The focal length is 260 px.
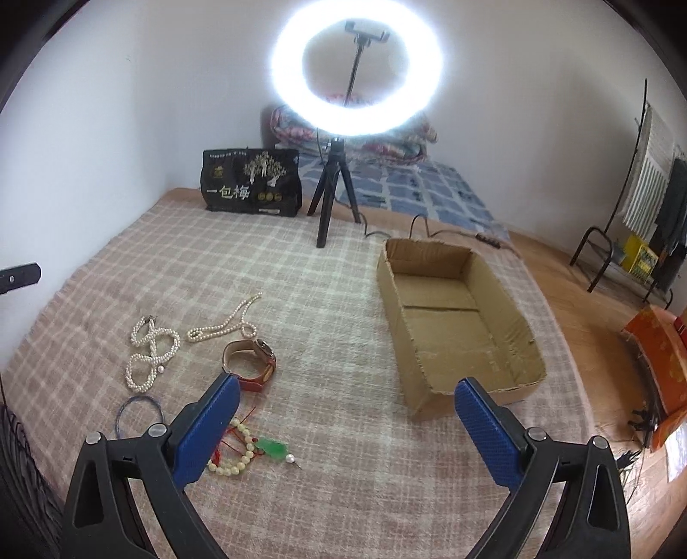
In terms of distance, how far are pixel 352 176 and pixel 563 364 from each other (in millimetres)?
868

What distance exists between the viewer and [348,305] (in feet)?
1.20

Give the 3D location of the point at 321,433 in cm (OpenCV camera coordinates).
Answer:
(-2.3, 13.0, 23.2)

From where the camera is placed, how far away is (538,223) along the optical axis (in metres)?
1.52

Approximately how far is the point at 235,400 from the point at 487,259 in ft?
1.89

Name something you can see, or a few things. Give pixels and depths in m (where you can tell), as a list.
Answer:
- green charm [272, 448]: 0.212 m
- bright ring light [356, 71]
- bead bracelet [238, 452]
- brown cardboard box [455, 318]: 0.366 m

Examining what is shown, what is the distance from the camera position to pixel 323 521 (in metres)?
0.17

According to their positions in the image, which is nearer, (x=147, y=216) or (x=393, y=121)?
(x=393, y=121)

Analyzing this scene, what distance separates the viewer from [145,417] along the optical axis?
20.4 centimetres

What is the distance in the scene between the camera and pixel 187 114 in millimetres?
531

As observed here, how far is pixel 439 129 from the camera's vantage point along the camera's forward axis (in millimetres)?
1299

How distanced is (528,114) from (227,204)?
1786 millimetres

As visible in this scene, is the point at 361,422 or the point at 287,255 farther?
the point at 287,255

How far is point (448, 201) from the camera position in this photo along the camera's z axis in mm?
847

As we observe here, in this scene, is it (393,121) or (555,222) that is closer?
(393,121)

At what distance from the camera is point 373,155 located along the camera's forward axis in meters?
1.07

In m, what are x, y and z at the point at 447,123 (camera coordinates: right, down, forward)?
(0.619, -1.062, 1.262)

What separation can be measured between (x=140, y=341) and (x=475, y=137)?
181.4 cm
